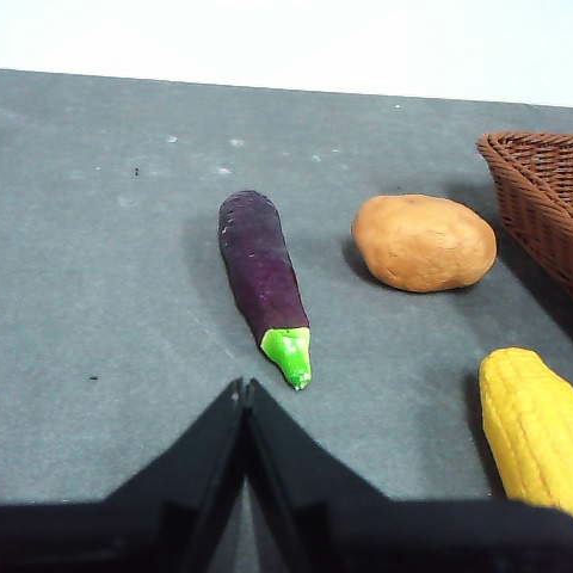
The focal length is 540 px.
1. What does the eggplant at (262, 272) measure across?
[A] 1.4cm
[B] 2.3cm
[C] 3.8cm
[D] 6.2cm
C
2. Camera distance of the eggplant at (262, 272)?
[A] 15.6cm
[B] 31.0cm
B
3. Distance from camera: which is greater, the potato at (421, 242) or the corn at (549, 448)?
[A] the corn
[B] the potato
B
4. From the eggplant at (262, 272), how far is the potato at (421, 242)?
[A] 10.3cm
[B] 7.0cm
A
